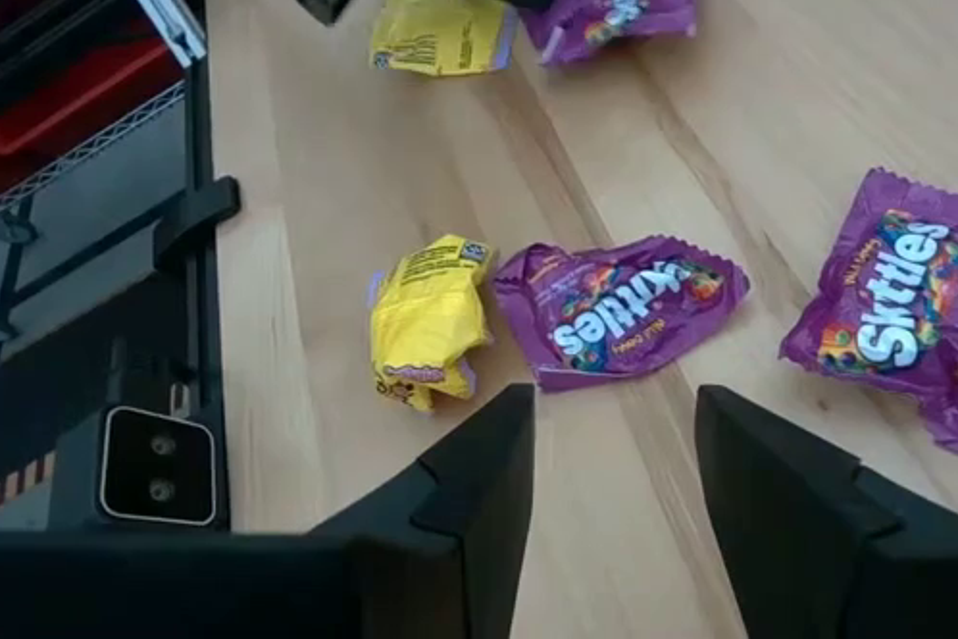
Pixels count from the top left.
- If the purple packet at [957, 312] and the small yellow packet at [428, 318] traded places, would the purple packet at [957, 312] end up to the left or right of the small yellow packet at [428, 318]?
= left
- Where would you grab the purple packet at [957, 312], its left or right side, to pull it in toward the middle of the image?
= left
